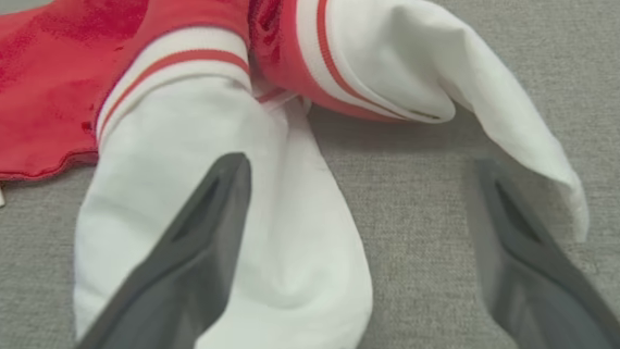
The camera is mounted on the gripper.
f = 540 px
- Which is farther from the spot the photo was taken from, the point at <375, 210> or the point at <443, 311>?
- The point at <375, 210>.
- depth from camera for the point at <362, 146>
Answer in centimetres. Roughly is fine.
- 21cm.
- Checking: how far is the point at <96, 54> from my camera right now? Answer in centimetres. Roughly is fine.
- 26cm.
- How far away from the viewer does the point at <14, 115> sit? Answer in centimetres. Roughly is fine.
- 23cm.
- Compute the depth of the point at <94, 211> in camera coordinates. Answer in centimetres. Roughly is fine.
- 16cm.
- Find the depth of the point at <29, 78>. Answer in centimetres. Roughly is fine.
- 26cm.
- What's the spatial distance between the point at <362, 146> and the point at <443, 311>? Answer in centimetres. Roughly is fine.
- 7cm.
